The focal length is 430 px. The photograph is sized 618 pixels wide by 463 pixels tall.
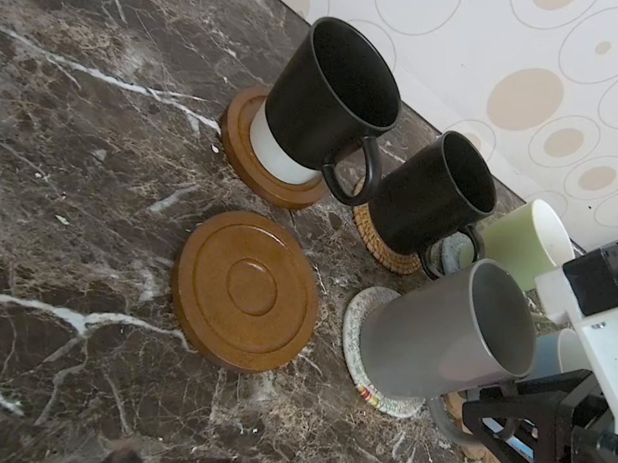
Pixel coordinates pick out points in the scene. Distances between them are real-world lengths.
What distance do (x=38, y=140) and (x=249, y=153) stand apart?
138mm

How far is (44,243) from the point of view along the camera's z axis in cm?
26.2

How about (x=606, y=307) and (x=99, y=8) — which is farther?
(x=99, y=8)

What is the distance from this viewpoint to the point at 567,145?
2.108 ft

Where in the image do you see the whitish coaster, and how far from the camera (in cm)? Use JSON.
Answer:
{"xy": [361, 338], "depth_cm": 35.5}

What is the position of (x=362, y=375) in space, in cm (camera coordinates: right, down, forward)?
(4.5, 10.8, 34.8)

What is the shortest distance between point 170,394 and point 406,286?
24.6 cm

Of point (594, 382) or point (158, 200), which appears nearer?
point (594, 382)

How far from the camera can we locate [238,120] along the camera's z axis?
1.198 ft

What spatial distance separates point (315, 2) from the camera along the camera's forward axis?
20.68 inches

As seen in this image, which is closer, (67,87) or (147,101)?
(67,87)

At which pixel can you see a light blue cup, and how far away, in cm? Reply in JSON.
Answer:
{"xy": [554, 359], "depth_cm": 33.6}

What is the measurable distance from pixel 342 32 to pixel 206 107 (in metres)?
0.124

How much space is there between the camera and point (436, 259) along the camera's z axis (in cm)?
47.9

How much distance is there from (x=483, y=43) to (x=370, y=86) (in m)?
0.281

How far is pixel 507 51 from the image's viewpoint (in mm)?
538

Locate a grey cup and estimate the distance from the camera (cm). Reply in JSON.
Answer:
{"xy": [445, 338], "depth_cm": 28.7}

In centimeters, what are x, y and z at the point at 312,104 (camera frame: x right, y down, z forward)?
(0.4, -8.2, 30.1)

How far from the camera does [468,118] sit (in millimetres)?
629

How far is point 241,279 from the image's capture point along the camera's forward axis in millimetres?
316
